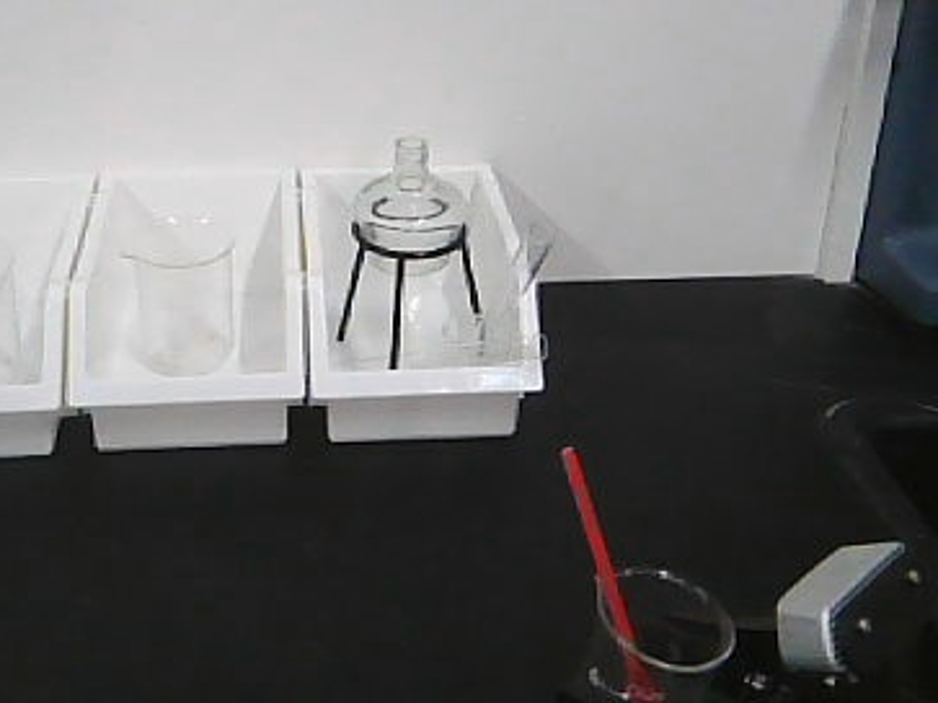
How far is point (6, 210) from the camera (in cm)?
99.4
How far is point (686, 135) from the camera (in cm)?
102.6
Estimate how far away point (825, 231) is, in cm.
107.2
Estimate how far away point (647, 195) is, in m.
1.045
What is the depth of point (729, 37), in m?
1.000
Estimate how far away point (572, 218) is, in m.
1.050
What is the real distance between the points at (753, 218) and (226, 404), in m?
0.490
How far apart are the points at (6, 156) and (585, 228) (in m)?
0.471
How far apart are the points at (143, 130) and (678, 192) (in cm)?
43.7
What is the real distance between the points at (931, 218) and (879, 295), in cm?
7.9
